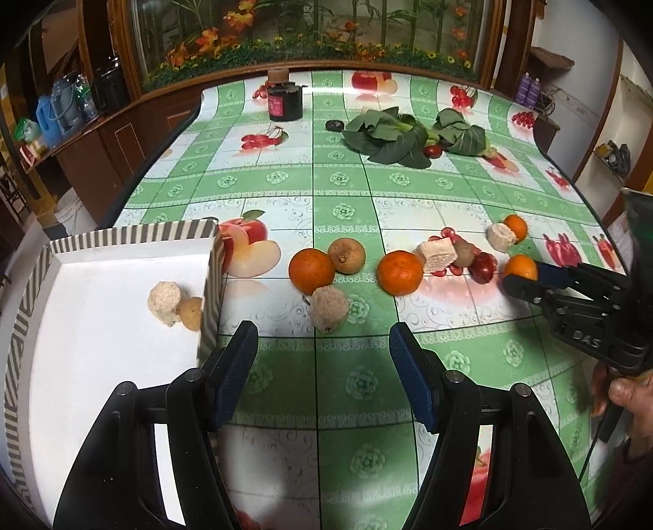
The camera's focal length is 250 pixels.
camera depth of the spot at pixel [395, 213] - 23.0 cm
the spot at pixel [431, 193] camera distance - 25.2 cm
camera range to the spot at pixel [127, 304] - 15.9 cm
